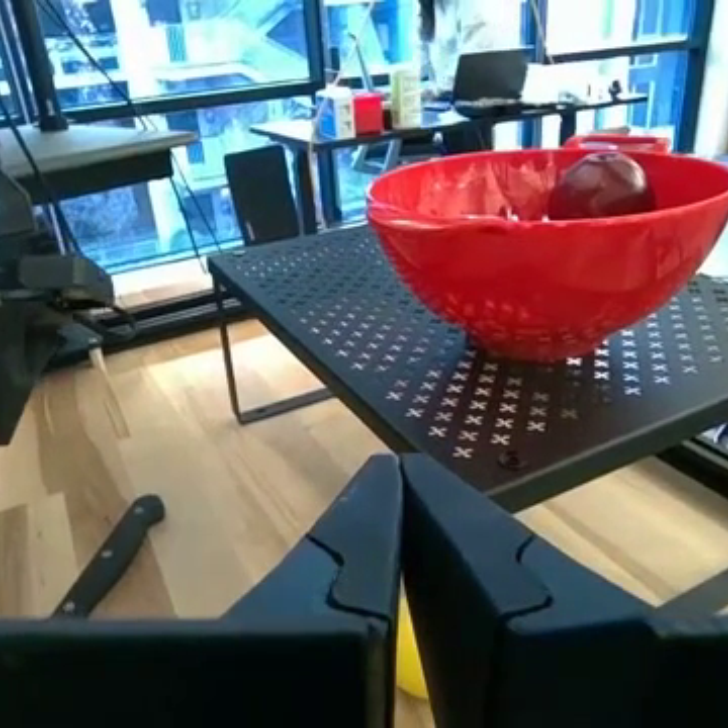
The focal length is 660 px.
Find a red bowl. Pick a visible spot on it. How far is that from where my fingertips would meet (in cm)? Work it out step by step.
Where the fingertips would meet: pixel (408, 477), depth ≈ 10.9 cm
Red bowl: pixel (540, 284), depth ≈ 23.2 cm
Ahead = object depth - fingertip depth = 23.2 - 10.9 = 12.3 cm
Right of the fingertips ≈ 5.9 cm
Down from the fingertips ≈ -4.7 cm
Distance = √(ahead² + right² + down²) = √(12.3² + 5.9² + (-4.7)²) = 14.4 cm
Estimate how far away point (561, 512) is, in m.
0.399
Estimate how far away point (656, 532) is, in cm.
37.7
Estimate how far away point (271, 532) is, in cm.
40.5
